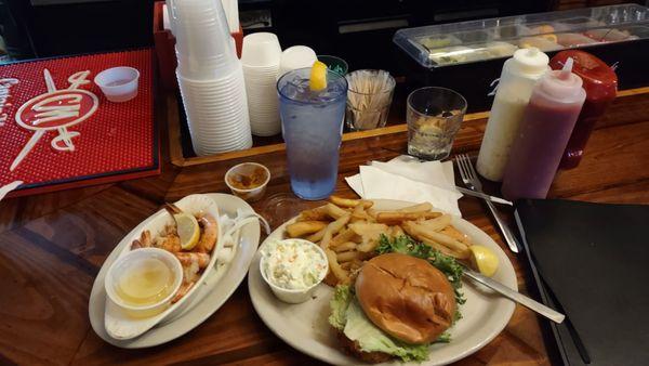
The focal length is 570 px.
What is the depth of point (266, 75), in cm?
83.4
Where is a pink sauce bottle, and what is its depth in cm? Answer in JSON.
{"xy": [543, 134], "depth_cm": 69.2}
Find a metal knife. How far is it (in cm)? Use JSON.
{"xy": [515, 296], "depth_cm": 60.1}
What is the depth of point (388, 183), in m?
0.775
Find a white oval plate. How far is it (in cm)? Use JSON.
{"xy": [190, 308], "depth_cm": 59.7}
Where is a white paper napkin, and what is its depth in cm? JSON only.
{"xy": [409, 182], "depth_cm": 77.9}
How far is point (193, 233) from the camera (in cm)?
63.6
